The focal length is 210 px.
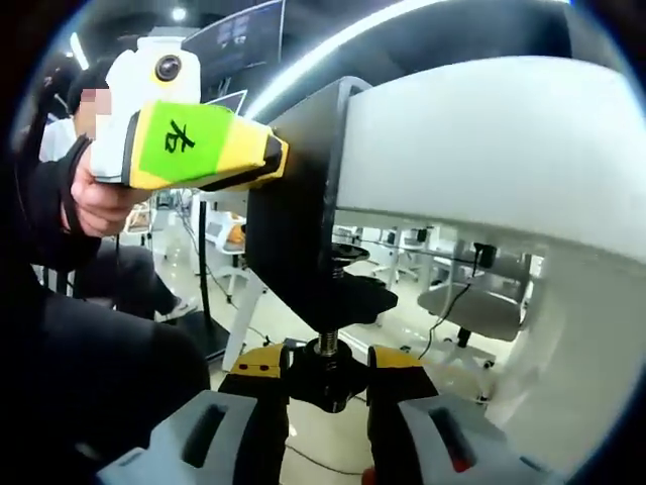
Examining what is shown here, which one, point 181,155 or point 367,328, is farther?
point 367,328

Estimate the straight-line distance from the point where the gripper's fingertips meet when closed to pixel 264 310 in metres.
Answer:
1.436

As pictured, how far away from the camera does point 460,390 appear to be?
68.1 centimetres

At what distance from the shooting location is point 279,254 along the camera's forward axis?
0.055m

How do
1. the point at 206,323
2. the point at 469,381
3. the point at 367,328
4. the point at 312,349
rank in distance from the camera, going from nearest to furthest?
the point at 312,349 → the point at 469,381 → the point at 206,323 → the point at 367,328

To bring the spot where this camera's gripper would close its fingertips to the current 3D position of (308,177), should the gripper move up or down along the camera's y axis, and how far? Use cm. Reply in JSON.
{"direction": "up", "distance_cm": 6.9}

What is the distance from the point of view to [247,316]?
0.709 metres

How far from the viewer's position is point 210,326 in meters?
0.940

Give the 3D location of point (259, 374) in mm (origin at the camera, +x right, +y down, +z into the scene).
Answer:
(-30, 54, 72)

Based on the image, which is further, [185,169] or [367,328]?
[367,328]

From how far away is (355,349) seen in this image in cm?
108.7

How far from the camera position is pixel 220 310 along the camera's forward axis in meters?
1.247

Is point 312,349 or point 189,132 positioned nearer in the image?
point 189,132

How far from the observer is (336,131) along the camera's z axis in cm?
3.7

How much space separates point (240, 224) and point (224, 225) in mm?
133

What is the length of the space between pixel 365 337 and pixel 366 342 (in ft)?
0.158

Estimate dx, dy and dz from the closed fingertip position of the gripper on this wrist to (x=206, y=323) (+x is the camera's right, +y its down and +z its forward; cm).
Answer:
(-69.1, 38.3, 82.2)

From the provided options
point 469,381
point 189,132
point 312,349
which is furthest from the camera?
point 469,381

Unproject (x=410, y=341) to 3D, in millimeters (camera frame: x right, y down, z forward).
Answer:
(499, 625, 1192)

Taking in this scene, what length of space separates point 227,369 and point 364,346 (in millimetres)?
760

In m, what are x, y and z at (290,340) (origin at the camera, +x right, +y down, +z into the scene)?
(-0.234, 0.543, 1.091)

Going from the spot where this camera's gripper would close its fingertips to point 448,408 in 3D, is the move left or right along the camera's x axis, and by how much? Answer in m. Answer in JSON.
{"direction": "right", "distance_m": 0.026}

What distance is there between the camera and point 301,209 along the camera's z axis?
0.046 m

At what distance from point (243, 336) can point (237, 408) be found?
0.806m

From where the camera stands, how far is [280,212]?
0.179 ft

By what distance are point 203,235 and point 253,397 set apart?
941 millimetres

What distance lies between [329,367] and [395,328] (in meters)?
1.460
